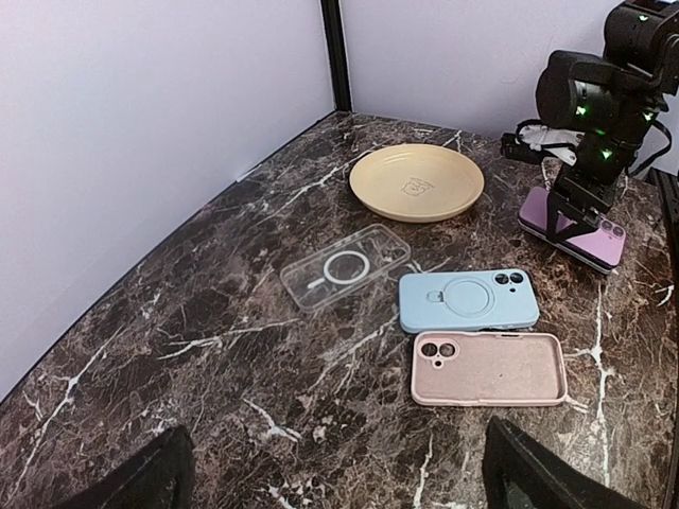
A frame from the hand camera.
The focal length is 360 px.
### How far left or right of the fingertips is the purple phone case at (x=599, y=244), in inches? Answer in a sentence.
The off-center distance of the purple phone case at (x=599, y=244) from the gripper centerline is 12.9 inches right.

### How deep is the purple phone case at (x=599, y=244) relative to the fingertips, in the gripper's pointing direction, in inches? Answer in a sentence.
The forward offset of the purple phone case at (x=599, y=244) from the gripper's fingertips along the tool axis is 11.0 inches.

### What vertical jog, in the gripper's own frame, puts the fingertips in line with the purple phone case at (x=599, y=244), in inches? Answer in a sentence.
The up/down move of the end effector in its own frame that lines it up with the purple phone case at (x=599, y=244) is 1.9 inches down.

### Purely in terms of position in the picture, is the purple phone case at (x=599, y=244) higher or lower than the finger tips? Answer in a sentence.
In the picture, the purple phone case at (x=599, y=244) appears higher than the finger tips.

